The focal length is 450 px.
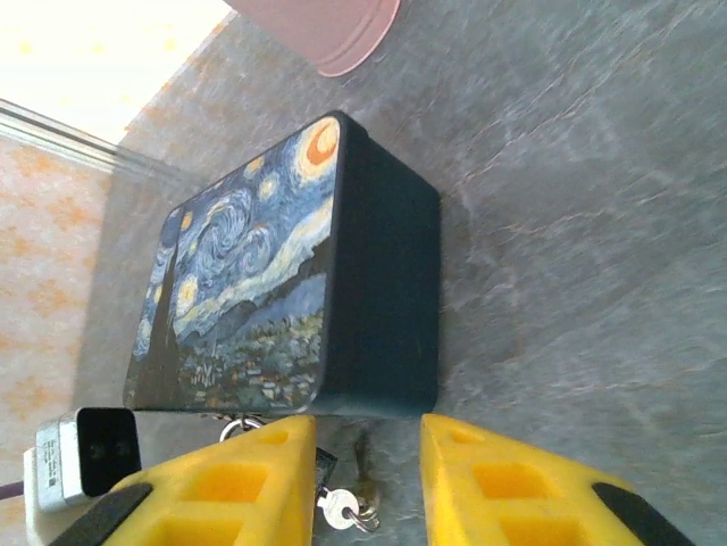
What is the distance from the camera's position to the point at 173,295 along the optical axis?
0.25m

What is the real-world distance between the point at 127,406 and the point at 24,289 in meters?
0.54

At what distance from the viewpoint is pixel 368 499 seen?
22.7cm

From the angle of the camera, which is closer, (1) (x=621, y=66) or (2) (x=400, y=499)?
(1) (x=621, y=66)

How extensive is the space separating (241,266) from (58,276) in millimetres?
629

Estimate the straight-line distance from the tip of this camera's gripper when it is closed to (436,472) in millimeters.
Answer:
20

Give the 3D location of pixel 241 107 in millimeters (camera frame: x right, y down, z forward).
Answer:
(-124, -158, 432)

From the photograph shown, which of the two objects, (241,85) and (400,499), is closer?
(400,499)

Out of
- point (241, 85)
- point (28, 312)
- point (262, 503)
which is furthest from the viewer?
point (28, 312)

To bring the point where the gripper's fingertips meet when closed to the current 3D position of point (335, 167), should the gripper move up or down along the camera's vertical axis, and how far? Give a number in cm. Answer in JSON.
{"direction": "up", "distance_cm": 7.7}

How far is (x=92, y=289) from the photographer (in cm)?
62.4

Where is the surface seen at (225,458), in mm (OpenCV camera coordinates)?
(-23, 31, 72)

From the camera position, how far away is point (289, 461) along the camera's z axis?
7.1cm

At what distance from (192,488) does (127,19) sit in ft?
2.08

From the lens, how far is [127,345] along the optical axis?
0.49 metres

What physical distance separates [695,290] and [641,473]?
0.07m

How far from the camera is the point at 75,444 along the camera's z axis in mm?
202

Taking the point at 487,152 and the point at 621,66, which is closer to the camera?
the point at 621,66

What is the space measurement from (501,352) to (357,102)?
0.20m

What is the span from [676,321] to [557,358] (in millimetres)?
44

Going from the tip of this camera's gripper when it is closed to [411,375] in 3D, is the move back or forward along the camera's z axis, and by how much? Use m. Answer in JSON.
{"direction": "forward", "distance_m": 0.100}

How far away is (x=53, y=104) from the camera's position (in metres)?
0.67

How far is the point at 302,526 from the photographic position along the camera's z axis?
7.8cm

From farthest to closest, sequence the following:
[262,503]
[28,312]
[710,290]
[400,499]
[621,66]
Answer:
[28,312] > [400,499] > [621,66] > [710,290] > [262,503]

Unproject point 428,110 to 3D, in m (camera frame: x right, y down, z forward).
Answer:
(0.036, -0.093, 0.260)

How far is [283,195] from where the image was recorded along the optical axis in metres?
0.20

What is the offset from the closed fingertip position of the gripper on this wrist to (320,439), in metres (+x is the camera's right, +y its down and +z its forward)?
(-0.028, 0.064, 0.166)
